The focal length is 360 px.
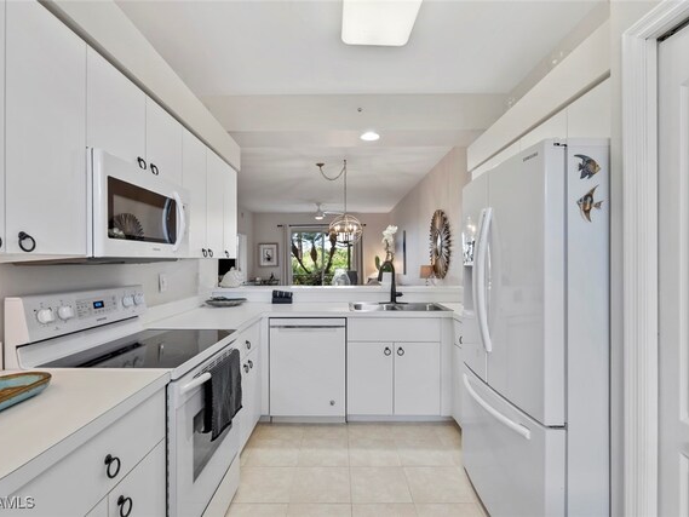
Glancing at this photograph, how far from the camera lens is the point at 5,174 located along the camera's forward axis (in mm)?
862

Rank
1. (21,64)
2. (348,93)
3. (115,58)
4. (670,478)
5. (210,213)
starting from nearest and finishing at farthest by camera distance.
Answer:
1. (21,64)
2. (670,478)
3. (115,58)
4. (210,213)
5. (348,93)

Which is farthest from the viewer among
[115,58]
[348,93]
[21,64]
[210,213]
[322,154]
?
[322,154]

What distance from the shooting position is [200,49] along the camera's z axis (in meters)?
2.08

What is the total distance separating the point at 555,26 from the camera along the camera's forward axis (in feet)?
6.23

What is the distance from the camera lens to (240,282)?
333cm

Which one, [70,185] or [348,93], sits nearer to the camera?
[70,185]

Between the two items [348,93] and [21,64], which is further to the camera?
[348,93]

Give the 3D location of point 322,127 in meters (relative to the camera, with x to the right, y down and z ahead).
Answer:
(-0.17, -1.00, 2.73)

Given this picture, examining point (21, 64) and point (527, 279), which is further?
point (527, 279)

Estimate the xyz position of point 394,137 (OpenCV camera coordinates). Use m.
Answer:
(0.40, -0.98, 2.88)

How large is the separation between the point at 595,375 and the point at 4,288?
2.04 metres

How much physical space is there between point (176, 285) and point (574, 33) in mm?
2879

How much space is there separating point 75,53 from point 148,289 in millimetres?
1374

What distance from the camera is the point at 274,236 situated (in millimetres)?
9169

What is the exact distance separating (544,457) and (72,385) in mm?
1567

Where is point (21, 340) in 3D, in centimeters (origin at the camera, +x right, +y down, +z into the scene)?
(-108, 27, 116)

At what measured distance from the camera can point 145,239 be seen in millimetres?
1413

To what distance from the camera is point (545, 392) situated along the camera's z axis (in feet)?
4.11

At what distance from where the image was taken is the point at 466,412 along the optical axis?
1934 millimetres

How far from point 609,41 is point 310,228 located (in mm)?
8032

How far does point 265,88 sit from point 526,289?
225 centimetres

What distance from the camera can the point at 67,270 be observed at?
57.3 inches
